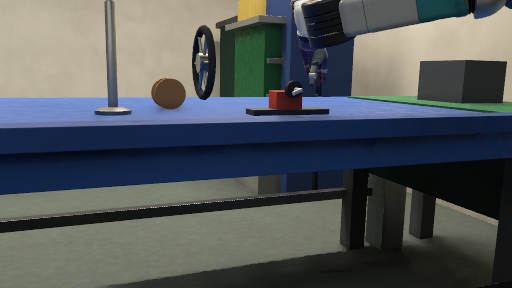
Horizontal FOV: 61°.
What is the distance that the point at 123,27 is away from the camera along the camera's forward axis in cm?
560.6

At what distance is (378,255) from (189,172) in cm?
186.7

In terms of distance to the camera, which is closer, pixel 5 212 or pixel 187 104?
pixel 187 104

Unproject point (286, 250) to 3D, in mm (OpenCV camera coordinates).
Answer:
(171, 596, 2424)

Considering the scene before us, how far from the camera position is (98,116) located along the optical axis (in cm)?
119.9

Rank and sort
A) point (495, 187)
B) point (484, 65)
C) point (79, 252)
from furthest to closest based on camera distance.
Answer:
point (79, 252) → point (484, 65) → point (495, 187)

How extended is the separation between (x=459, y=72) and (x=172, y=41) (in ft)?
14.955

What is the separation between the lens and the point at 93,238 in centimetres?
254.4

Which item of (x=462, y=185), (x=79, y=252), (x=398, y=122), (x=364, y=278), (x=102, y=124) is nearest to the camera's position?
(x=102, y=124)

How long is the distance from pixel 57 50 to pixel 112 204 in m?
3.046

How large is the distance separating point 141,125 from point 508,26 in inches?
110.31

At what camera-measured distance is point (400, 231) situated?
8.125 feet

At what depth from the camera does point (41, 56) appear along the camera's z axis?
5319 mm

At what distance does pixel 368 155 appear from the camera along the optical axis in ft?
3.030

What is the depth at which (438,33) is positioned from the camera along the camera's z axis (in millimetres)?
3293

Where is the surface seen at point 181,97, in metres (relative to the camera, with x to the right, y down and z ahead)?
(-0.253, -0.158, 1.471)

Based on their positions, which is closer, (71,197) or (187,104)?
(187,104)

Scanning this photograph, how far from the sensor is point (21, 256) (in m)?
2.283

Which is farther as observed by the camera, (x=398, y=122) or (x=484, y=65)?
(x=484, y=65)

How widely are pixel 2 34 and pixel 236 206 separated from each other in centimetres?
443.2

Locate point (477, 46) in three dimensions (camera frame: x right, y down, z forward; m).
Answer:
(1.518, -0.668, 2.971)

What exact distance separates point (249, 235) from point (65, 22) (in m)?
4.120

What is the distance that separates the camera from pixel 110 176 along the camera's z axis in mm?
737
